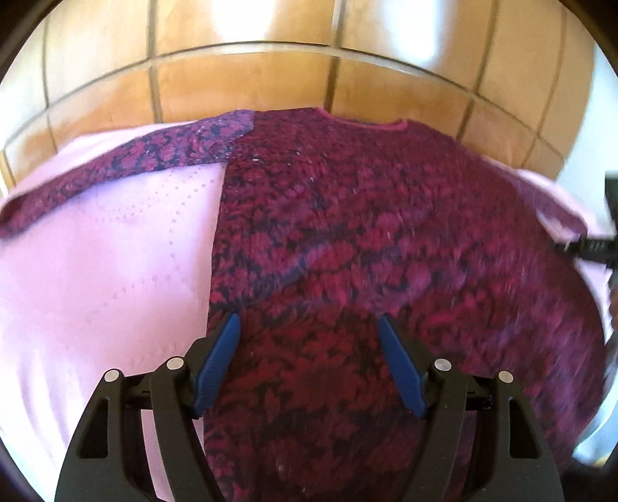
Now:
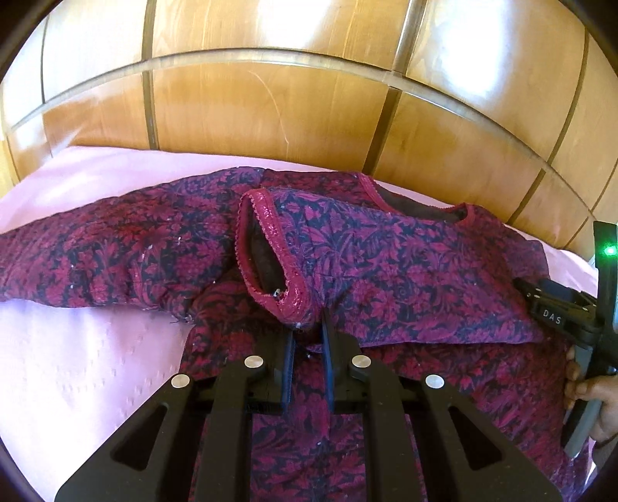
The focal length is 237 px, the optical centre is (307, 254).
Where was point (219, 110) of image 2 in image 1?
[211, 90]
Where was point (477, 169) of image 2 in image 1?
[412, 105]
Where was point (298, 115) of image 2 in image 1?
[269, 85]
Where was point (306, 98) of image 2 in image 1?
[274, 73]
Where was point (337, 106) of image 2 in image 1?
[296, 75]
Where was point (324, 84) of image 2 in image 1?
[285, 62]
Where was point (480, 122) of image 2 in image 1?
[406, 69]
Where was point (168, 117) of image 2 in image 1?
[171, 100]
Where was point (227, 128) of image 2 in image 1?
[218, 101]
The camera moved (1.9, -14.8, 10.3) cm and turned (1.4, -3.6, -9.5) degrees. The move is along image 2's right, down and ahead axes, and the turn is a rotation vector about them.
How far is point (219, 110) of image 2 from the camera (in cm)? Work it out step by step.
In image 1: (211, 90)
Lens distortion: too large to triangulate
Depth ≈ 31.6 cm
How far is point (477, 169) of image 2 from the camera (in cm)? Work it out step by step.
In image 1: (412, 105)
Lens distortion: too large to triangulate
Depth ≈ 35.6 cm
